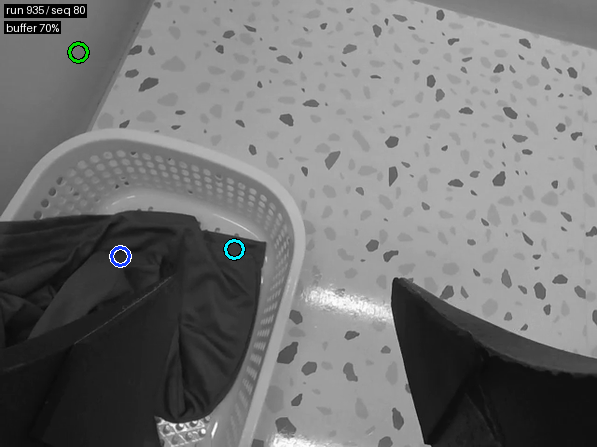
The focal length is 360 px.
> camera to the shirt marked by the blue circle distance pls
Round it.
34 cm
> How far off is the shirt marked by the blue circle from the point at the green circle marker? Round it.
25 cm
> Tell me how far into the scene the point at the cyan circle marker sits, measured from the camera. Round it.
37 cm
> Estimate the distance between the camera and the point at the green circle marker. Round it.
41 cm
